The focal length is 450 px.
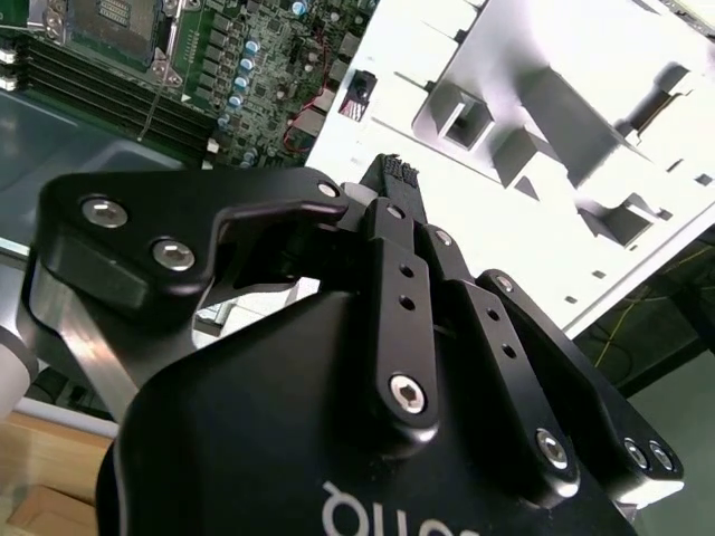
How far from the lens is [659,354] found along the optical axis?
5.497 feet

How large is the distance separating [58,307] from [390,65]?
139mm

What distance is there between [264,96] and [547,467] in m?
0.31

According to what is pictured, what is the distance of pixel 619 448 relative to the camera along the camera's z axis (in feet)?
0.30

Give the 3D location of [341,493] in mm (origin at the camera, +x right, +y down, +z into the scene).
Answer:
(-2, 31, 60)

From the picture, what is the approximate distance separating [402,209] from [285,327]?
0.07 metres

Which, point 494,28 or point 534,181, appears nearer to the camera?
point 494,28

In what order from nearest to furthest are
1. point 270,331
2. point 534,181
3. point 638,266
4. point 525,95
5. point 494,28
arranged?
1. point 270,331
2. point 494,28
3. point 525,95
4. point 534,181
5. point 638,266

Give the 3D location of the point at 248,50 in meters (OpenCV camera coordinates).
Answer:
(-0.072, -0.146, 0.297)

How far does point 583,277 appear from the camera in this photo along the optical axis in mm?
446

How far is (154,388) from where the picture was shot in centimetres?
6.0

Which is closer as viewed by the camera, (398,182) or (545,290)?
(398,182)

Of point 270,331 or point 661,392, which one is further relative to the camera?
point 661,392

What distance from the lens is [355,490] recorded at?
0.201ft

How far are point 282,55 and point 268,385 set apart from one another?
0.957 feet

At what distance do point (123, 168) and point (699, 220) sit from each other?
49.2 cm

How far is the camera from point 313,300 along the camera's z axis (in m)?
0.09

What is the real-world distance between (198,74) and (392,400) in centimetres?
31.8

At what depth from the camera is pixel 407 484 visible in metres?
0.07

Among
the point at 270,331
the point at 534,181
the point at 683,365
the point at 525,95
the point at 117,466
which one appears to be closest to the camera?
the point at 117,466

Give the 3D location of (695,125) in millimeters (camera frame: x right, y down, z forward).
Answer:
(252, -104, 323)

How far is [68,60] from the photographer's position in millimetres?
313

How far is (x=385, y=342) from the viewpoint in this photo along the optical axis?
7.8cm
